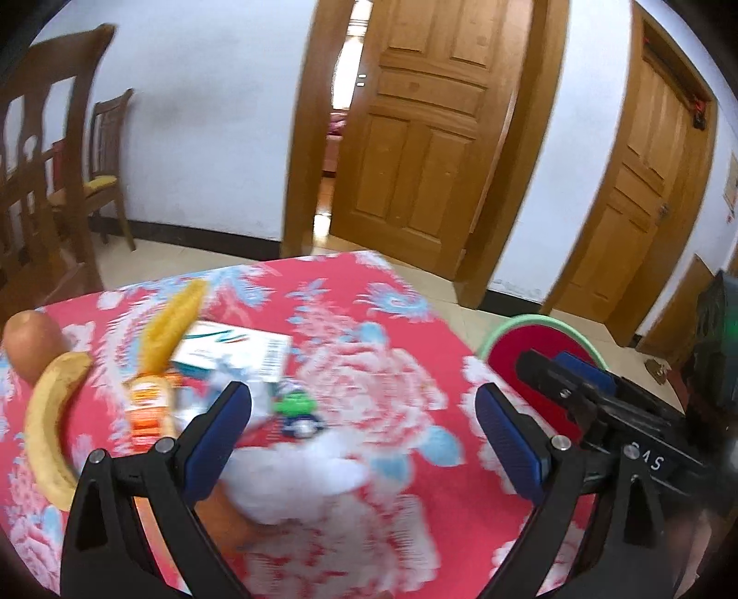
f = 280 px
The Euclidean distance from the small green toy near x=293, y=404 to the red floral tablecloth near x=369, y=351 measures 9.7cm.
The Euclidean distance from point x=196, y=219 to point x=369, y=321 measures 136.5cm.
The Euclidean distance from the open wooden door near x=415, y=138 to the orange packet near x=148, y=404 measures 144.4cm.
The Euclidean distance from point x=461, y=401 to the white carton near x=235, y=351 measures 19.5cm.
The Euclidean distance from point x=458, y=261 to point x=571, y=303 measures 89.4cm.
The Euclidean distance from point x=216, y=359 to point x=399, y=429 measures 15.0cm.
